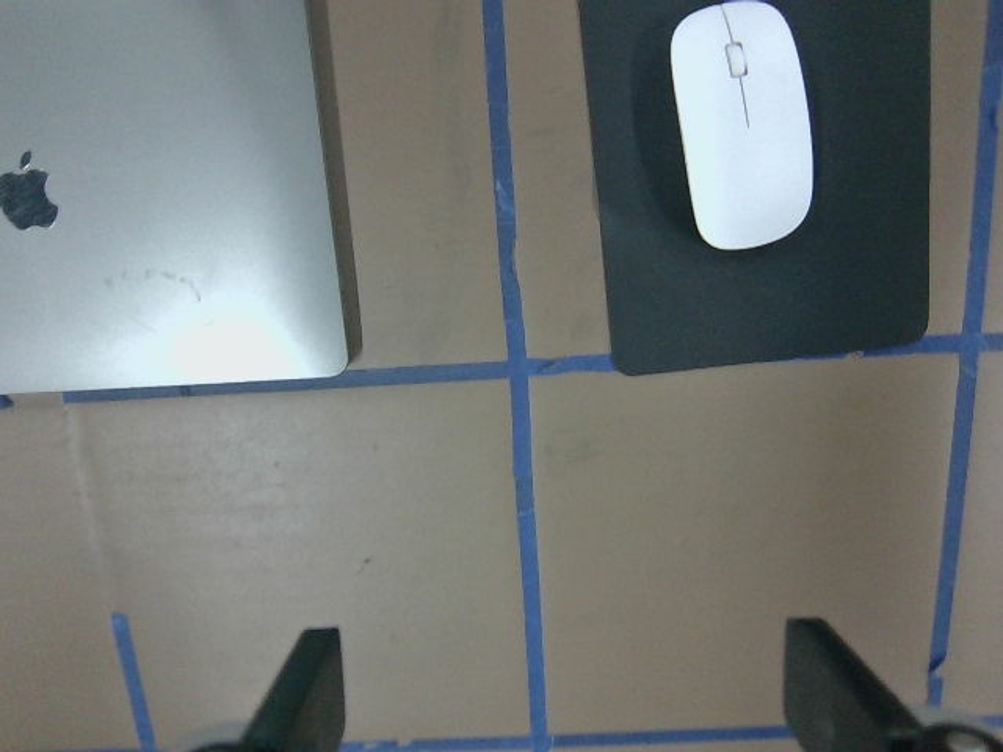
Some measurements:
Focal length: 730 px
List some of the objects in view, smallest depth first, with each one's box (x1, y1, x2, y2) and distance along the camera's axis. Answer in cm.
white computer mouse: [671, 2, 813, 251]; 33.0 cm
silver laptop: [0, 0, 346, 393]; 36.8 cm
black mouse pad: [580, 0, 931, 374]; 37.3 cm

